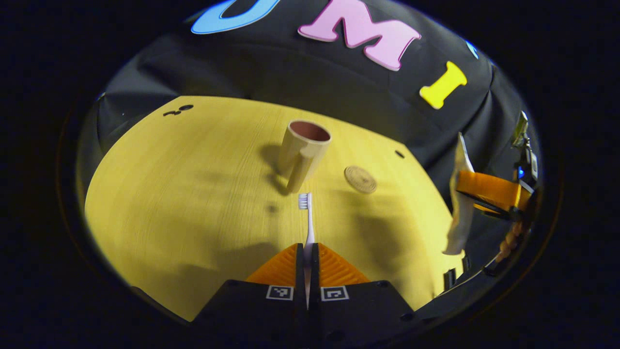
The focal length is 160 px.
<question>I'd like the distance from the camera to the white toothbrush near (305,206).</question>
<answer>6.3 inches</answer>
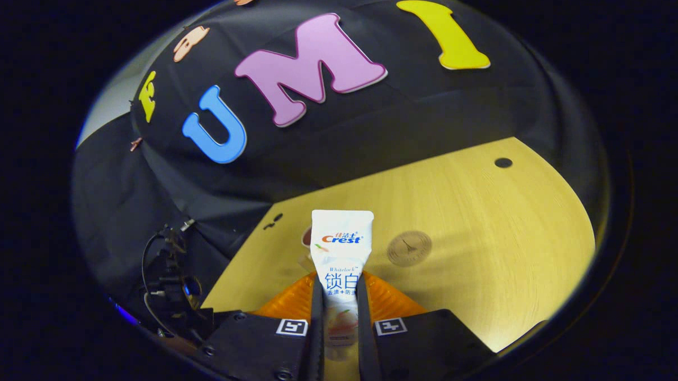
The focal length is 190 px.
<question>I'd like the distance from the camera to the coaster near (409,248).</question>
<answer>12.2 inches</answer>
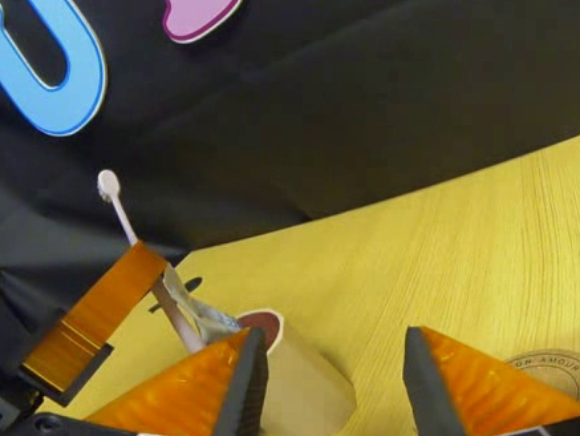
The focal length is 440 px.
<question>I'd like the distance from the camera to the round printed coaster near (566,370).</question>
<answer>7.4 inches</answer>
